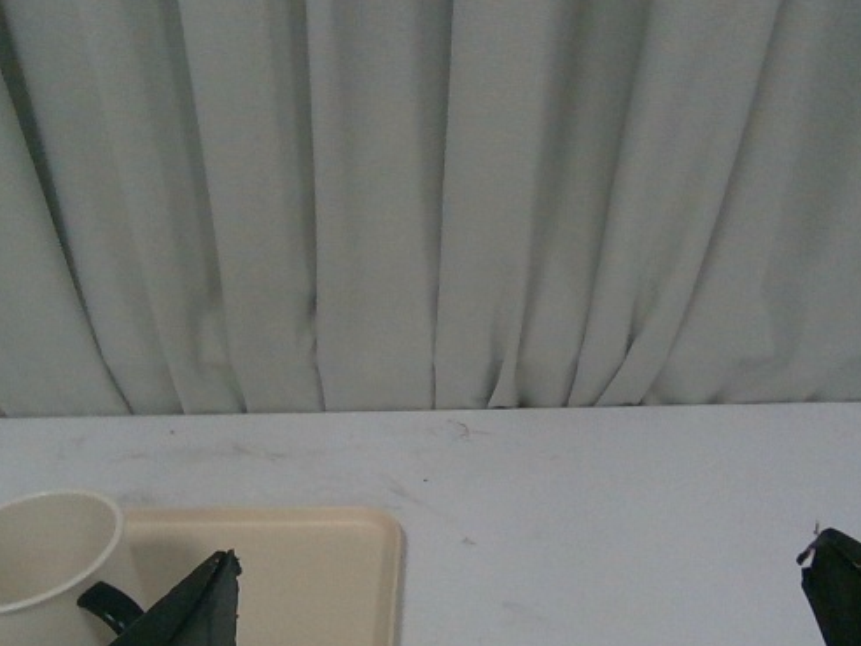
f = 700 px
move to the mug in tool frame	Left 20.0 centimeters, down 17.3 centimeters, forward 15.2 centimeters.
